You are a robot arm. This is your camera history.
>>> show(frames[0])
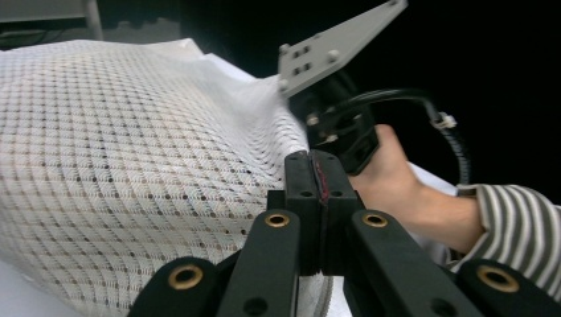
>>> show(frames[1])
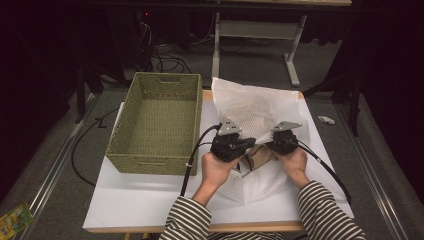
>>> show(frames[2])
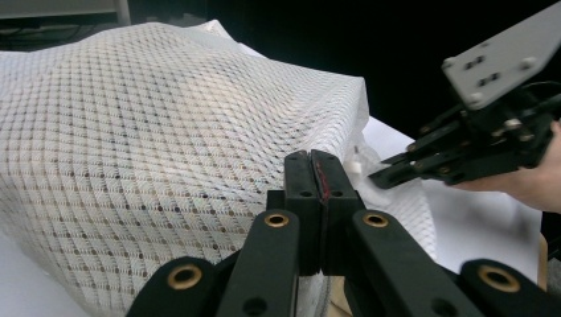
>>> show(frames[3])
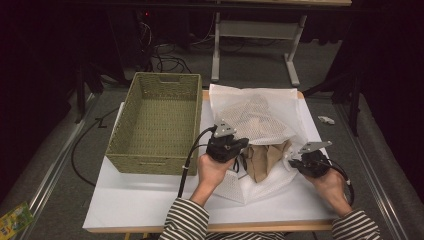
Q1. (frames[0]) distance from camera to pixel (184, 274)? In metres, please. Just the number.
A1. 0.059

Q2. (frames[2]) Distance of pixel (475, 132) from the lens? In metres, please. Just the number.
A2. 0.226

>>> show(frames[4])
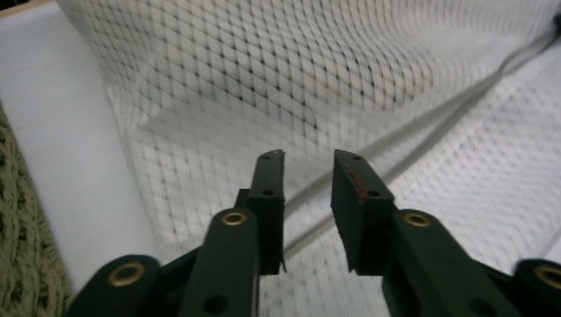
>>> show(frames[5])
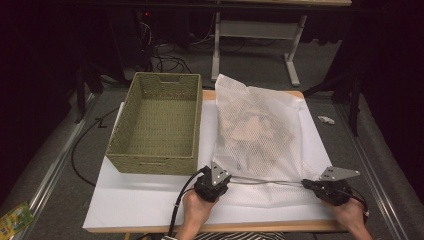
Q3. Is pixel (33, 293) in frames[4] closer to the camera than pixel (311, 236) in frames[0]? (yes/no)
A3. No

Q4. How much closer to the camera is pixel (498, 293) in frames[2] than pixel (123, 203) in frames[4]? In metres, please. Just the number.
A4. 0.104

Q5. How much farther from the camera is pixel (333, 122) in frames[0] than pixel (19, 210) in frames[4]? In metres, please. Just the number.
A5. 0.062

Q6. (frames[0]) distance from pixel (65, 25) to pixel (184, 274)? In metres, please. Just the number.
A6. 2.004

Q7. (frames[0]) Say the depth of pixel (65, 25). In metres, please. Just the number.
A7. 1.532

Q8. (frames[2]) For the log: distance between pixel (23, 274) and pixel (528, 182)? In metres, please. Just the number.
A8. 0.393

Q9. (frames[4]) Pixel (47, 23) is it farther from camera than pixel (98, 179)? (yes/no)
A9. Yes

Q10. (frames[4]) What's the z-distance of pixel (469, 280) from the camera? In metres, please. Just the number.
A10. 0.051

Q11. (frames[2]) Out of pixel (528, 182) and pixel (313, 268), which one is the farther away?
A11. pixel (528, 182)

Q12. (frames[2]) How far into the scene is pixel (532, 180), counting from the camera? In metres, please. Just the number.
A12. 0.245

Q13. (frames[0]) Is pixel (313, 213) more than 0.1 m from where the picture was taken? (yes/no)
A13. No

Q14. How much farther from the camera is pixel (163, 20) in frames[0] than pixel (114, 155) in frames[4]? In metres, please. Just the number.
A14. 1.967

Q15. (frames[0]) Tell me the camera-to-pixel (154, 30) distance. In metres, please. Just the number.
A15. 2.004

